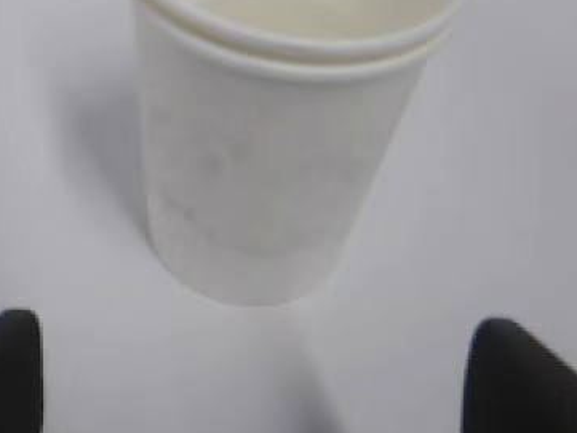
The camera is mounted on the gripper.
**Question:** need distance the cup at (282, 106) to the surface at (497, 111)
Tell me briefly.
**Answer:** Roughly 146 millimetres in a straight line.

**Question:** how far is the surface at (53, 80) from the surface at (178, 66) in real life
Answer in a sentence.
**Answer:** I get 117 millimetres.

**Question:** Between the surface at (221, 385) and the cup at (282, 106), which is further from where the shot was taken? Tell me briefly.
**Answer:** The surface at (221, 385).

